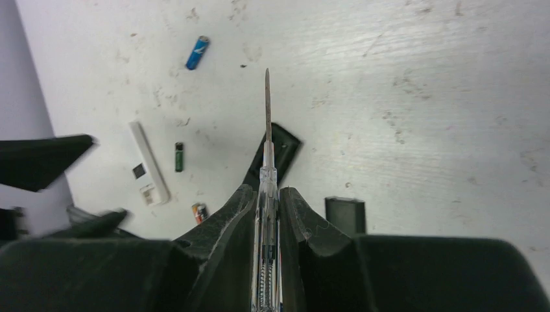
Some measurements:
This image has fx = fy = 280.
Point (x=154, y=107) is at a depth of 402 millimeters.
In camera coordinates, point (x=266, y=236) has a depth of 122 millimeters.
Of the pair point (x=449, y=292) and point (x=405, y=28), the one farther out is point (x=405, y=28).
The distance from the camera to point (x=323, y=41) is 241 millimeters.
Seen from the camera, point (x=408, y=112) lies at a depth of 219 millimeters.
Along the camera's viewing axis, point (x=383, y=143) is 236 millimeters out.
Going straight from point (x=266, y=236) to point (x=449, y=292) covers 97 millimeters.
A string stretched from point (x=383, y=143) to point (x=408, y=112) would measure 32 millimeters.
